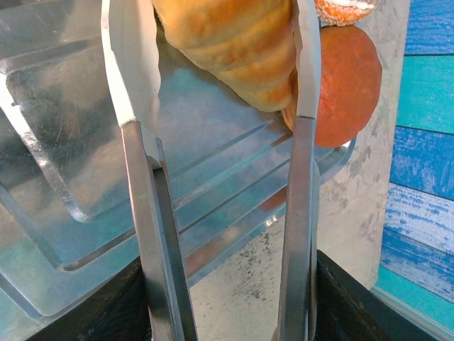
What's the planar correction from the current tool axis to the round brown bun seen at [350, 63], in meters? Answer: Aligning the claw with the round brown bun seen at [350, 63] in the gripper's frame takes 0.083 m to the right and 0.049 m up.
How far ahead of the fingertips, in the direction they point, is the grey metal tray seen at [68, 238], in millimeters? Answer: 47 mm forward.
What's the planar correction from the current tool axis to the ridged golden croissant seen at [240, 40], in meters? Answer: In the gripper frame, pointing the fingers straight at the ridged golden croissant seen at [240, 40] calls for a shift of 0.004 m to the right and 0.066 m up.
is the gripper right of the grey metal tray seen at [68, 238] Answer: yes
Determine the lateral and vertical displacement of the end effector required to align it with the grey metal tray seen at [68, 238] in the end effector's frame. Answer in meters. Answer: To center the grey metal tray seen at [68, 238] on the tool axis, the gripper moves 0.090 m to the left and 0.032 m down.
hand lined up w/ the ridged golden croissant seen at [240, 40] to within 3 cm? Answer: no
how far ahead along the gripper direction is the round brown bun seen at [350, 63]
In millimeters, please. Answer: Looks like 137 mm.
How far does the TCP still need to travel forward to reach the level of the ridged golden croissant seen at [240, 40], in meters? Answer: About 0.079 m.
